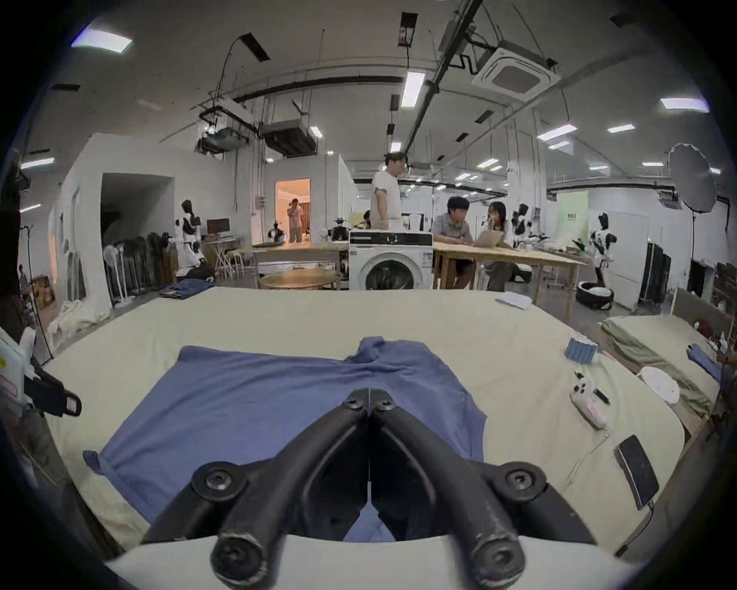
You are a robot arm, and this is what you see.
the surface at (253, 194) depth from viewpoint: 203.1 in
additional distance the surface at (248, 340) beyond the surface at (343, 399): 7.4 in
lens-to-surface at (420, 300) distance: 35.7 in
